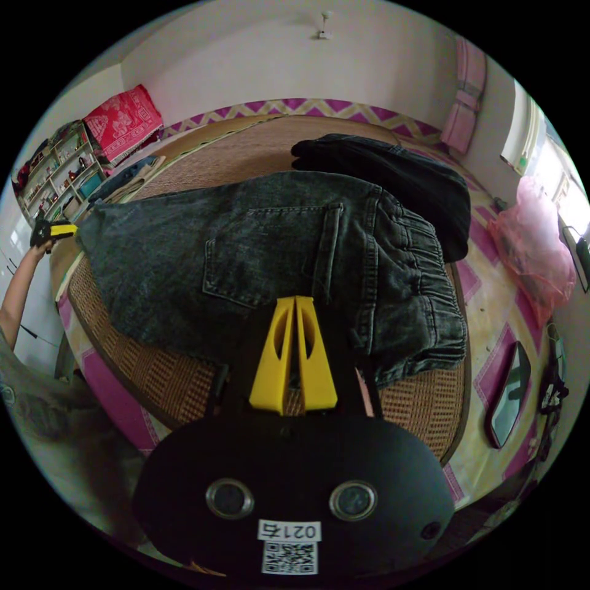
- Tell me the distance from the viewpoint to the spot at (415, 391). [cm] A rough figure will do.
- 17 centimetres
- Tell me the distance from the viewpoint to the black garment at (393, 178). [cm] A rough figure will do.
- 24 centimetres
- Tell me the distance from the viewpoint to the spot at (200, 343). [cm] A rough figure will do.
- 19 centimetres
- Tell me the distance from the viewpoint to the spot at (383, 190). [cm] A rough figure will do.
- 23 centimetres
